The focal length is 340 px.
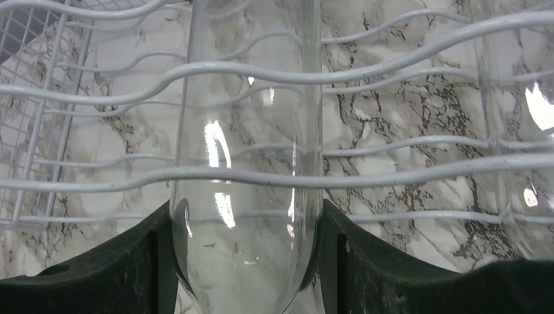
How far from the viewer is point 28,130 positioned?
28.2cm

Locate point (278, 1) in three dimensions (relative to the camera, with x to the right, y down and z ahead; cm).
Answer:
(0.1, -7.0, 15.1)

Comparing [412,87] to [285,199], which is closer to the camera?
[285,199]

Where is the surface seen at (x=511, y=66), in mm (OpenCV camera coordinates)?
(139, -53, 204)

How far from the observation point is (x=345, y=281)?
0.087 metres

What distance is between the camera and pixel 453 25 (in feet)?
0.722

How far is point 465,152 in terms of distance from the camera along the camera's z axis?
19.5 cm

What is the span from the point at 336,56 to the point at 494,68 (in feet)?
0.311

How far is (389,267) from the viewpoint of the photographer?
0.073 metres

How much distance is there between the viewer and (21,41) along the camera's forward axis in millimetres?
314

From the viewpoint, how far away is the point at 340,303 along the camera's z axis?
92 millimetres

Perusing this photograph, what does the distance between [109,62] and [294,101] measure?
0.215m

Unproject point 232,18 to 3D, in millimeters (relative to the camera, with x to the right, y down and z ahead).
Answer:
(-20, -60, 147)

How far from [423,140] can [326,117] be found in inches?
2.36

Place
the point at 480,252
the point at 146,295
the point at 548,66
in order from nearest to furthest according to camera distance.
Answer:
1. the point at 146,295
2. the point at 480,252
3. the point at 548,66

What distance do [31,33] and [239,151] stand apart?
0.319 m

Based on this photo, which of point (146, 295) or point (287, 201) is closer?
point (146, 295)

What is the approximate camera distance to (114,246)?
8.9 cm

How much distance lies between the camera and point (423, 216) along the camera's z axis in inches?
7.48

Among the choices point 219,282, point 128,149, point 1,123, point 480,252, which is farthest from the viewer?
point 1,123

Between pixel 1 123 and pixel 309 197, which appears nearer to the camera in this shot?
pixel 309 197

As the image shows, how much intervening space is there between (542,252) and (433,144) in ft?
0.247

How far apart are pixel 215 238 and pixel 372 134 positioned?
5.04 inches
